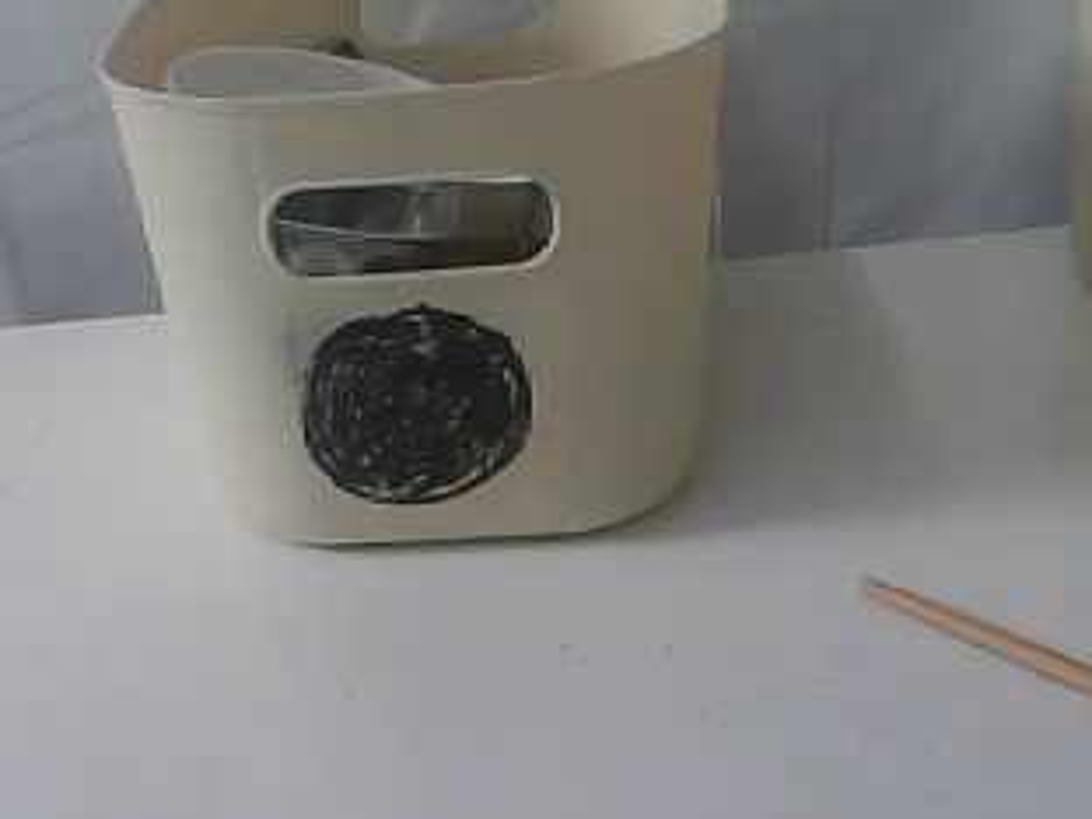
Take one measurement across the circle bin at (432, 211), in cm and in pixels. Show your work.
Real size ~ 15.6 cm
Edges: (148, 231), (711, 207)
Size in the image = sqrt((711 - 148)**2 + (231 - 207)**2) = 564 px
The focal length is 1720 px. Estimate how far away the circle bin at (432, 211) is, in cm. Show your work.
Distance = focal length * real size / size in the image = 1720 * 15.6 / 564 = 47.6 cm
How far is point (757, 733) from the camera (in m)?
0.435
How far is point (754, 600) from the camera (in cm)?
48.8
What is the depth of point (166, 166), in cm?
46.1
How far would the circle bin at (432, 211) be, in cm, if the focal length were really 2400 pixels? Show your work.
Distance = focal length * real size / size in the image = 2400 * 15.6 / 564 = 66.4 cm
